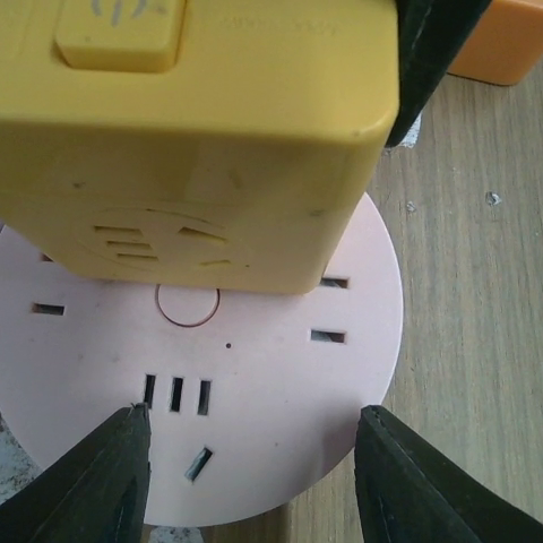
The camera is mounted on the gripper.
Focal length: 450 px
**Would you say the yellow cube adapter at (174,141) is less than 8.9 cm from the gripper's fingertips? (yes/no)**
yes

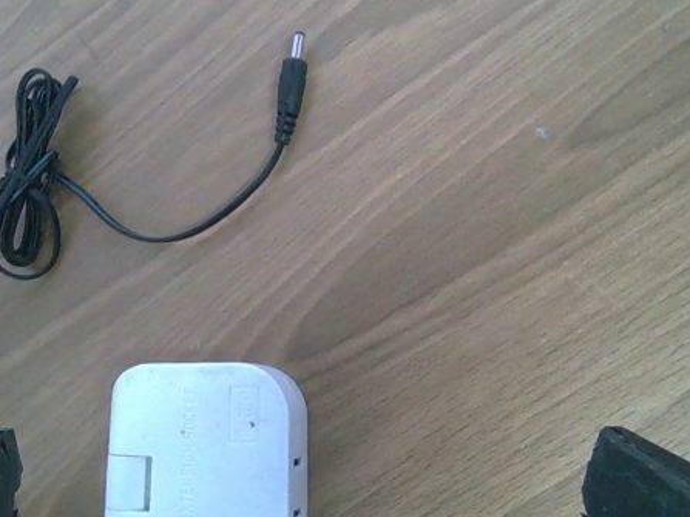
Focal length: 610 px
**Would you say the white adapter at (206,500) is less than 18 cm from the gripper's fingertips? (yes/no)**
yes

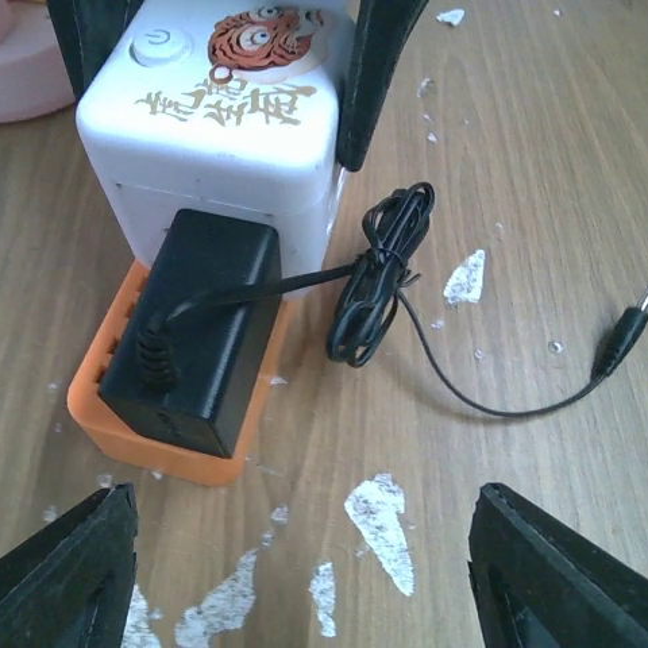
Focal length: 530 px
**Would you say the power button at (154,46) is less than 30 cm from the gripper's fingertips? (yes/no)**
yes

